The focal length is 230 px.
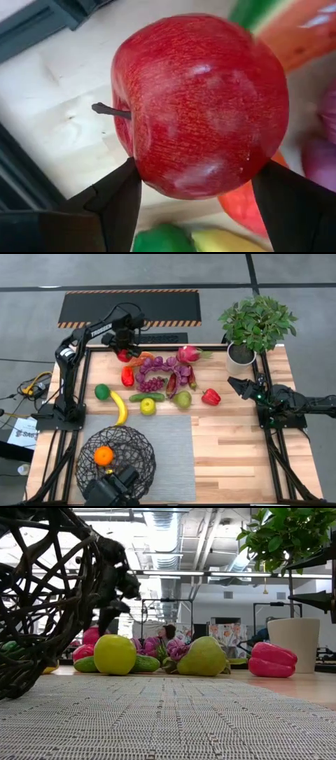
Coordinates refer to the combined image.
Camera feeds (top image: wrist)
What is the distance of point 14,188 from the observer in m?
0.243

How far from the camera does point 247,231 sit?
0.252 meters

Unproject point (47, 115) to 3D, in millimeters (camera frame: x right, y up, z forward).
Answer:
(-115, 10, 220)

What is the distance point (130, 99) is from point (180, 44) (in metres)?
0.027

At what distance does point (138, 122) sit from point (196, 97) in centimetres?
2.4

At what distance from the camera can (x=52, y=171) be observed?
25.8cm

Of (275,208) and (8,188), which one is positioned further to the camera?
(8,188)

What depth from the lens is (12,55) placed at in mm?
178

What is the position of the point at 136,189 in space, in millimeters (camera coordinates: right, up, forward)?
(-13, -27, 96)

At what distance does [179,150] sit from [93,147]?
0.571 feet

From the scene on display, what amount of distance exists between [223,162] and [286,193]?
23 millimetres

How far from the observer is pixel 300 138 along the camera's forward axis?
19.3 cm

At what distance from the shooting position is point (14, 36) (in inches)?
6.64

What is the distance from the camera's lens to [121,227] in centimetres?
8.0

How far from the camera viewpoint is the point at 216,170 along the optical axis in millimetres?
79

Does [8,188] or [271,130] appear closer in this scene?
[271,130]
